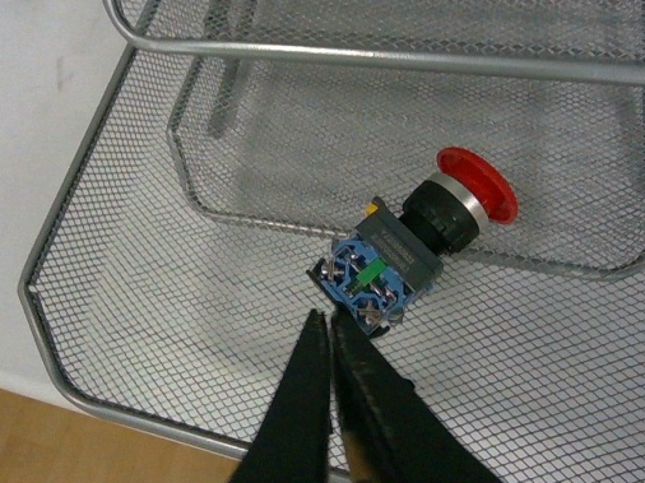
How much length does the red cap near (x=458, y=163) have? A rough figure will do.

4 centimetres.

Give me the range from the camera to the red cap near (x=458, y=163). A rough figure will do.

19 centimetres.

